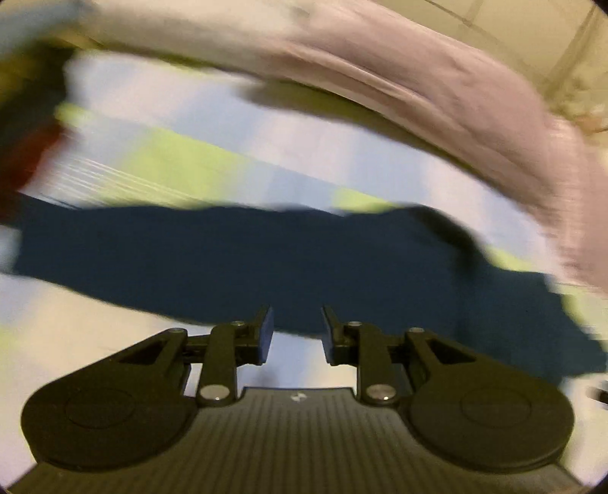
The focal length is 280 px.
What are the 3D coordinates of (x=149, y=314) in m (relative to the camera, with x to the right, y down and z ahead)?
(-0.138, 0.064, 0.229)

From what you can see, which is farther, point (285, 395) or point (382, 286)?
point (382, 286)

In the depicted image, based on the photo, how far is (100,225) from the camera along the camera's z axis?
0.835 feet

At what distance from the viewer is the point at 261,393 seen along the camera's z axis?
0.202 feet

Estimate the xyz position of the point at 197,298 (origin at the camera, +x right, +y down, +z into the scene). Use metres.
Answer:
(-0.095, 0.049, 0.249)

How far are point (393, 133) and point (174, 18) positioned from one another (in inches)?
18.61

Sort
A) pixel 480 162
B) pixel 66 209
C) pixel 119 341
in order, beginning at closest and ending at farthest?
pixel 119 341 → pixel 66 209 → pixel 480 162

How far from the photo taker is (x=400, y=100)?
0.392 metres

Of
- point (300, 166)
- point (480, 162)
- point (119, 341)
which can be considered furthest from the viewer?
point (480, 162)

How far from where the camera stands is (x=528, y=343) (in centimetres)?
32.3

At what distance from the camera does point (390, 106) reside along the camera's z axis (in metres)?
0.403

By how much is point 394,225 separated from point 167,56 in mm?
527

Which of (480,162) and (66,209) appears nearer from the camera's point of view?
(66,209)

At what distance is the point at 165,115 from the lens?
363mm

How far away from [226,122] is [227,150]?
0.062 metres

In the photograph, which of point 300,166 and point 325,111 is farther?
point 325,111

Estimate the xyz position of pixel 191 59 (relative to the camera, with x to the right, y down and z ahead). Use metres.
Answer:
(-0.209, -0.357, 0.434)

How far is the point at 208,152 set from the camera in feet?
1.146

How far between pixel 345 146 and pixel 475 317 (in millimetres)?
317

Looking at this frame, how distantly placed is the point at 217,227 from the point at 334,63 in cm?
29.5

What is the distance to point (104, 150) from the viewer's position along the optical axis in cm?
30.2

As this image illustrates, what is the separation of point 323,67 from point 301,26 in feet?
0.285

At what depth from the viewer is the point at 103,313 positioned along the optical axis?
0.703ft
